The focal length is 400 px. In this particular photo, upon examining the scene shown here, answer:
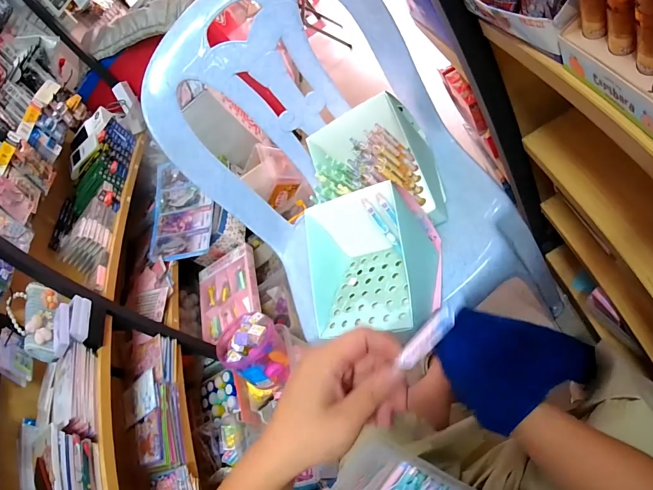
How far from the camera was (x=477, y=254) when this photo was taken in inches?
19.89

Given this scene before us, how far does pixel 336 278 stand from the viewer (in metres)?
0.59

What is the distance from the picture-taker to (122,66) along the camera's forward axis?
131.1 cm

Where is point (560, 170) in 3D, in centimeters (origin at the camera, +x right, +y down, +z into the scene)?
(28.9, -9.2, 42.2)

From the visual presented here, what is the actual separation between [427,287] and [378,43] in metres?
0.40

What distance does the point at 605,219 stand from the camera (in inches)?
14.39

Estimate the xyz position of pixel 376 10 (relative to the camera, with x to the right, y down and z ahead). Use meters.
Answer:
(0.063, -0.364, 0.534)

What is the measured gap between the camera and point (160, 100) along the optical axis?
612mm

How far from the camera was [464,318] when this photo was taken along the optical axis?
0.34 metres

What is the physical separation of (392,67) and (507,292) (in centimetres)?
62.0

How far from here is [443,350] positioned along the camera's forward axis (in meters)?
0.34

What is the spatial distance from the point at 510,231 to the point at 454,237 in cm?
9.5

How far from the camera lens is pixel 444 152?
2.090 ft

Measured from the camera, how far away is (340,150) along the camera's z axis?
1.943 ft

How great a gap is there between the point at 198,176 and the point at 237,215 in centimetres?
10.4

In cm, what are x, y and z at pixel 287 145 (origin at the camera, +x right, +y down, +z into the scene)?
(-7.6, -18.4, 71.9)
